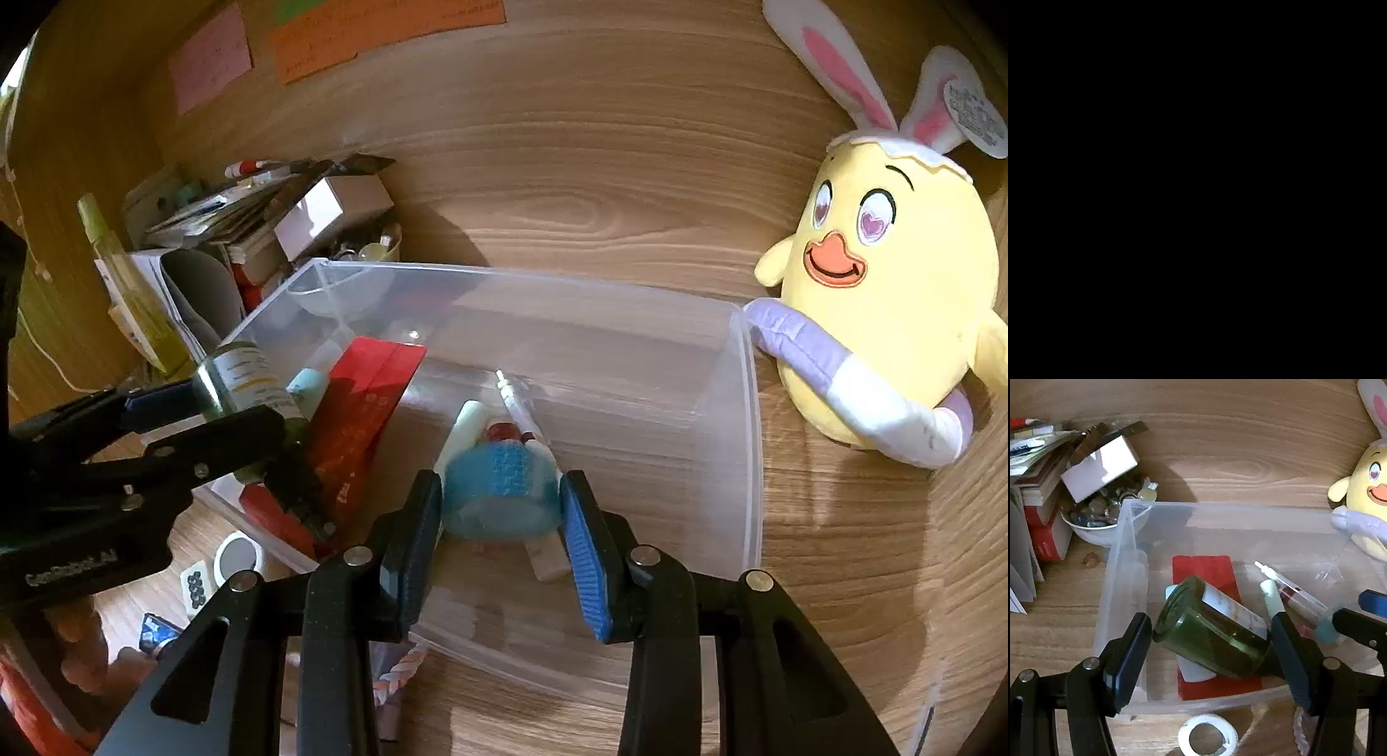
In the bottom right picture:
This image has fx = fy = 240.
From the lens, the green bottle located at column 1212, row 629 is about 110 millimetres away.
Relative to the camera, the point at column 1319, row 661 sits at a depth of 76 millimetres.
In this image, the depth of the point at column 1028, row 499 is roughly 165 millimetres.
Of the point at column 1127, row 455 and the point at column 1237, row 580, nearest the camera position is the point at column 1127, row 455.
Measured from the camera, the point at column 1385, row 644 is 100 millimetres away.
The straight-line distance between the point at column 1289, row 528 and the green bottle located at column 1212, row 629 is 161 millimetres.
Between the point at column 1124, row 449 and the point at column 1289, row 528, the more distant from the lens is the point at column 1289, row 528.
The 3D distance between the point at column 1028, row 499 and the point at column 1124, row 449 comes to 101 millimetres.
